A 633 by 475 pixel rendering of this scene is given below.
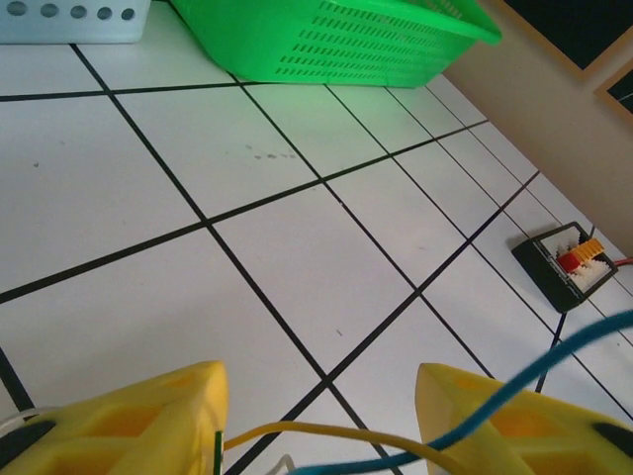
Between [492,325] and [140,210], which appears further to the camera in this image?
[492,325]

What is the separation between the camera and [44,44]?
0.715ft

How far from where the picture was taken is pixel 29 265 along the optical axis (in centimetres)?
15.0

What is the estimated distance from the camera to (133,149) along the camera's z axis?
0.683 feet

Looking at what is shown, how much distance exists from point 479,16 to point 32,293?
508mm

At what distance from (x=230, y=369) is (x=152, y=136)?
0.455ft

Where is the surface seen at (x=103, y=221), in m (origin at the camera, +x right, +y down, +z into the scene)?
(-0.096, -0.008, 0.176)

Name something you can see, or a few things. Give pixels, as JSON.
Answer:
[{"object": "yellow wire", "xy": [336, 430]}, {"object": "blue wire", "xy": [554, 361]}]

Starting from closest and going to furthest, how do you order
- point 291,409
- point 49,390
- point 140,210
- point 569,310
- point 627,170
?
point 49,390
point 291,409
point 140,210
point 569,310
point 627,170

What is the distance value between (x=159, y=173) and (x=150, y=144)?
0.02 metres

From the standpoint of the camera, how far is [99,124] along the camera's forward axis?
0.21 metres

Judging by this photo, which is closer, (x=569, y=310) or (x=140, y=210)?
(x=140, y=210)

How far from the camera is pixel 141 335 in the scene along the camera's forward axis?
0.512ft

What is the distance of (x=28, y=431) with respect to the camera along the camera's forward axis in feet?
0.20

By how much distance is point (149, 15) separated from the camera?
288mm

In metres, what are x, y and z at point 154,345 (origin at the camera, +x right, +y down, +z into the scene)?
(-0.064, 0.043, 0.156)

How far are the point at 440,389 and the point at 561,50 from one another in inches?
24.70

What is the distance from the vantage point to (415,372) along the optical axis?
8.49 inches
